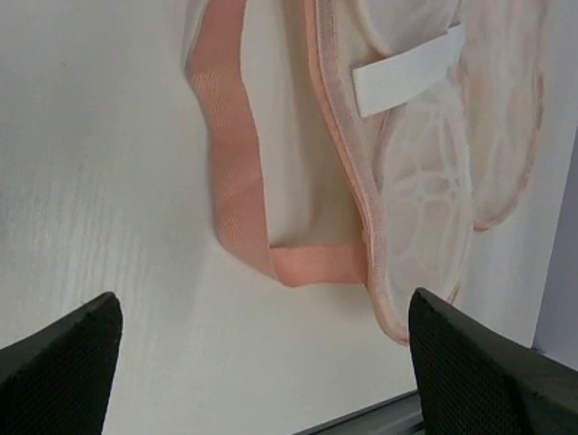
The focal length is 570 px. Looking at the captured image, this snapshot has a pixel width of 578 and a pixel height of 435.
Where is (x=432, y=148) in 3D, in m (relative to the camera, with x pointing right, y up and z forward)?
(0.086, 0.041, 0.346)

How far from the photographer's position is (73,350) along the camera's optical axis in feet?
0.362

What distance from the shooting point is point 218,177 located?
22.6 cm

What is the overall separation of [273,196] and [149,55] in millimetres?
89

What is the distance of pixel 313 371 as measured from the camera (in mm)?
315

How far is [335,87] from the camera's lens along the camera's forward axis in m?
0.248

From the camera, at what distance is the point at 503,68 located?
467 millimetres

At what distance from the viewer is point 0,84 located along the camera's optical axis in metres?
0.153

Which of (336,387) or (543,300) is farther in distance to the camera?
(543,300)

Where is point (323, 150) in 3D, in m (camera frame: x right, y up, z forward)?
(0.017, 0.033, 0.281)

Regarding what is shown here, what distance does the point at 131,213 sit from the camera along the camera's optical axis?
0.196 metres

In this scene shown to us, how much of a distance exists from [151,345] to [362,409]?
204 millimetres

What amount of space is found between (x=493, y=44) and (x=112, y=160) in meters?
0.349

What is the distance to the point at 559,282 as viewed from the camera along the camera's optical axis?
781 millimetres

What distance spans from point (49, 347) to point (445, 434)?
0.264ft

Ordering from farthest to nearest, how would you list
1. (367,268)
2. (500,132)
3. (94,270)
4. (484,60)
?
(500,132), (484,60), (367,268), (94,270)

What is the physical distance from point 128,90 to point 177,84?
0.022 meters

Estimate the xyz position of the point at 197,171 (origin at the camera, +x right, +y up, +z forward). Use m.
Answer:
(-0.035, 0.017, 0.218)

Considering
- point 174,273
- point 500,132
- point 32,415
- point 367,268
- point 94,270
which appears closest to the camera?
point 32,415

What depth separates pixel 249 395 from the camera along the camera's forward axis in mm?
271

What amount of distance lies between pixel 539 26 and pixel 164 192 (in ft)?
1.478

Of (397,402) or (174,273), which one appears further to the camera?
(397,402)

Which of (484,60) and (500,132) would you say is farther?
(500,132)
